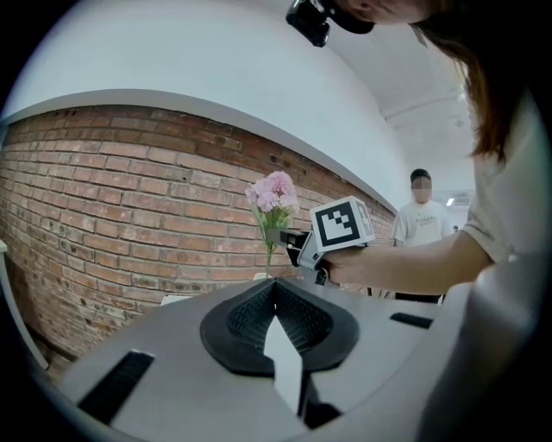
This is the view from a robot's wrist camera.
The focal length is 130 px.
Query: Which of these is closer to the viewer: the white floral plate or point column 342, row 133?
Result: White floral plate not visible.
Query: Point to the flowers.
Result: column 272, row 192
